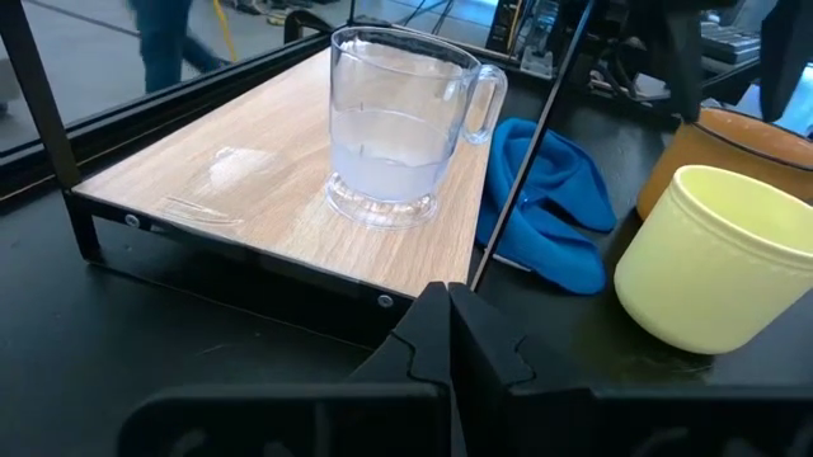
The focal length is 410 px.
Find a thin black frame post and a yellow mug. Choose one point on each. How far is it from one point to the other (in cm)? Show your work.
Thin black frame post: pixel (66, 169), depth: about 19.2 cm
Yellow mug: pixel (715, 267), depth: about 20.8 cm
Difference in the image plane: about 32.3 cm
Depth difference = 20.8 - 19.2 = 1.6 cm
Total distance = sqrt(difference in the image plane^2 + depth difference^2) = sqrt(32.3^2 + 1.6^2) = 32.3 cm
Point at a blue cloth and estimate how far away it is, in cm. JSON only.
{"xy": [543, 243], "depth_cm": 28.1}
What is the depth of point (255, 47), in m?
3.02
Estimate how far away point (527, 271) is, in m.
0.29
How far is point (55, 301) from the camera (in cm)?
20.2
